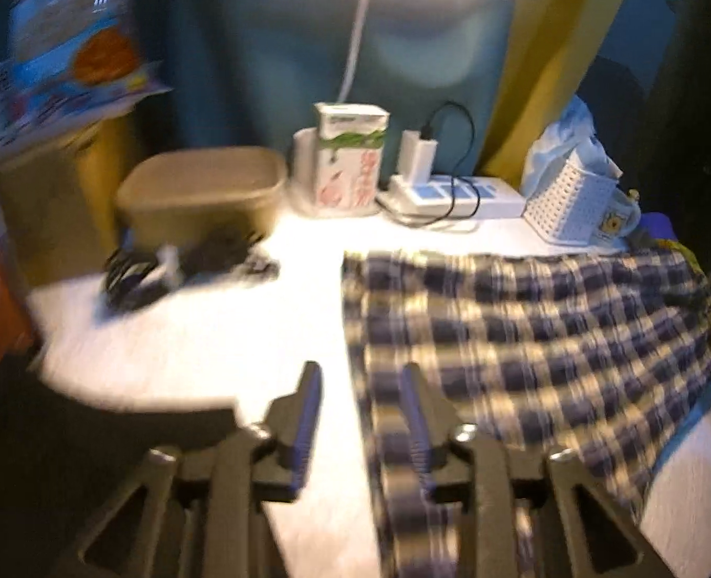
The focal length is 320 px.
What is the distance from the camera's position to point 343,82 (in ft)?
0.920

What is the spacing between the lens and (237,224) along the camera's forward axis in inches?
10.05

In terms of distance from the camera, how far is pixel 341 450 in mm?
176

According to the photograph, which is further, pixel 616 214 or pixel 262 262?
pixel 616 214

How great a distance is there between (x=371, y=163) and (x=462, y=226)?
13.8cm

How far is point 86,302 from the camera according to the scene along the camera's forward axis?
21.3cm

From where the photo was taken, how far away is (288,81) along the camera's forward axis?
0.893 feet

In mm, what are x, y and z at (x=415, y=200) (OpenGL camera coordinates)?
(67, 99, -345)

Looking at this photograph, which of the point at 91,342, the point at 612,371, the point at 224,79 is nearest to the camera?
the point at 91,342

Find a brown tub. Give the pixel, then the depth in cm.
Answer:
(203, 189), 25.5 cm

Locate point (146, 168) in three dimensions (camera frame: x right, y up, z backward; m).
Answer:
(-0.222, 0.129, -0.268)

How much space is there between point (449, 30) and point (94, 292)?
16.07 inches

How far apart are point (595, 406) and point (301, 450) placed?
264 mm

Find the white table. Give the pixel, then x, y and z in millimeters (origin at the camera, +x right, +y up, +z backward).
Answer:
(203, 331), at (-114, -31, -219)

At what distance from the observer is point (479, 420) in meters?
0.196

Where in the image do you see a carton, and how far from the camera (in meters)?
[350,158], 0.285 meters

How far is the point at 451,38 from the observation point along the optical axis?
22.4 centimetres

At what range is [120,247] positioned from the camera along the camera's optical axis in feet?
0.773

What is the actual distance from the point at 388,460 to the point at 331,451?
0.035 m

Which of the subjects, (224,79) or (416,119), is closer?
(224,79)
